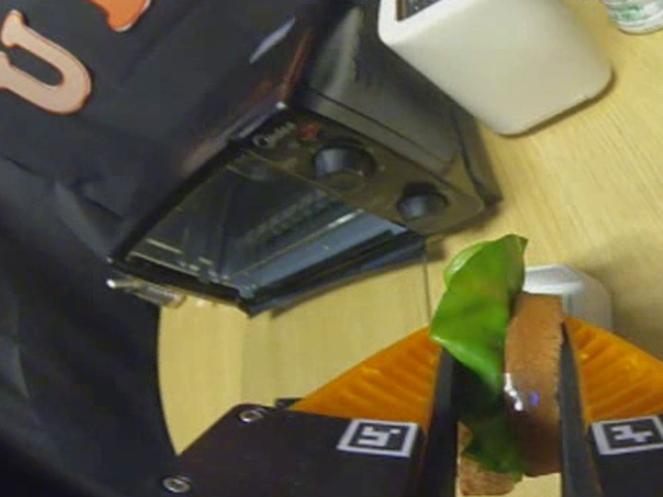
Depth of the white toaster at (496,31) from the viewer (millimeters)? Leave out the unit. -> 249
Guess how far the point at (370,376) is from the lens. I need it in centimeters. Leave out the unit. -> 11.5
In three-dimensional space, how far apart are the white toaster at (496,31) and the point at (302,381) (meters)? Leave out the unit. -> 0.392
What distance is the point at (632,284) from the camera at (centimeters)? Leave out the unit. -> 22.5
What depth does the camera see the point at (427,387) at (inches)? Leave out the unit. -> 4.2
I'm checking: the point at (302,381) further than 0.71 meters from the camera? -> no
